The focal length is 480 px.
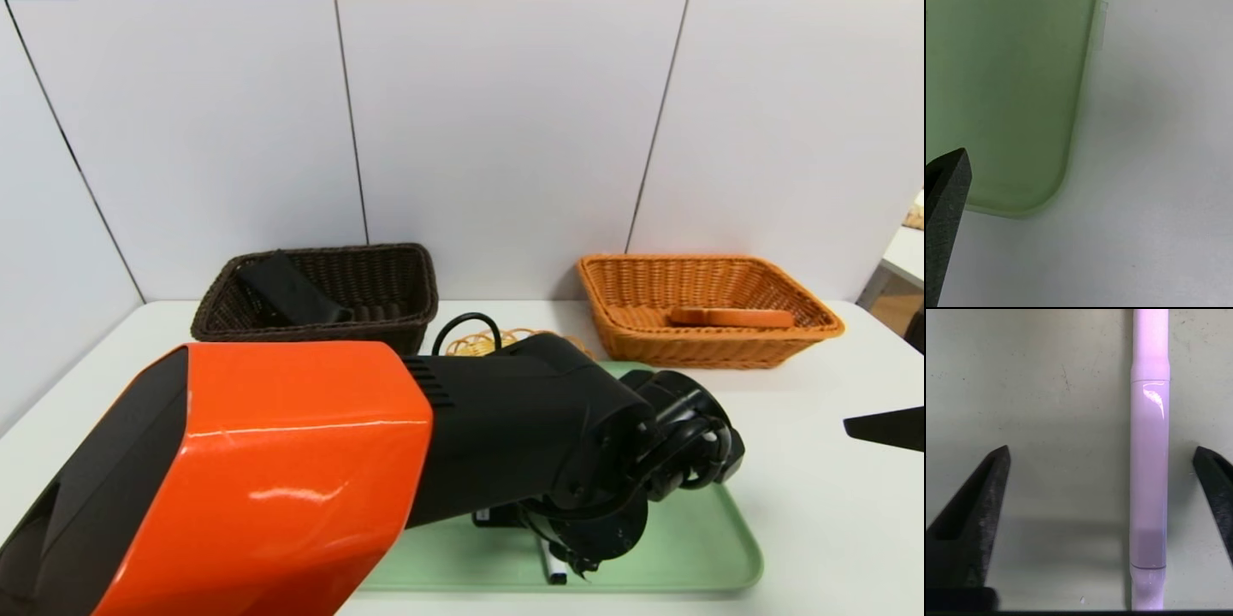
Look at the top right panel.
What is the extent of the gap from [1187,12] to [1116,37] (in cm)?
4.6

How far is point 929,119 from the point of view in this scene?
0.310 m

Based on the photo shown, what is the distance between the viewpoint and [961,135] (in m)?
0.307

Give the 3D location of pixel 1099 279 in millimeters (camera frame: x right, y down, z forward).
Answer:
(13, 79, 294)

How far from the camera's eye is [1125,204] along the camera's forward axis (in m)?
0.295

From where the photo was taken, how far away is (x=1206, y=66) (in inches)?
11.59

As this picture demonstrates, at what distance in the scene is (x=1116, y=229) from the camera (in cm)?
29.4

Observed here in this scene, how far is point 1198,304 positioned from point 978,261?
141 millimetres

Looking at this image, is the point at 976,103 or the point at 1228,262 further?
the point at 976,103

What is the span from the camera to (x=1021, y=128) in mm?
304

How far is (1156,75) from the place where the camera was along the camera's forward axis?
0.297m

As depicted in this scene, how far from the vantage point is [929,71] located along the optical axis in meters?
0.312

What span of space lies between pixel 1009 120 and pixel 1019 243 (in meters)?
0.077

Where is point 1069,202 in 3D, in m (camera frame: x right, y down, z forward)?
(-0.006, 0.031, 0.298)

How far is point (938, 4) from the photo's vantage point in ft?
1.031

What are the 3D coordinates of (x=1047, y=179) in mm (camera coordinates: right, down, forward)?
(-19, 16, 300)

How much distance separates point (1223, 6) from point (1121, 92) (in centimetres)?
8.2

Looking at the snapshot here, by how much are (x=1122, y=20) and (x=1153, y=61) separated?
0.032 metres

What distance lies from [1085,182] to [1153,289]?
79mm
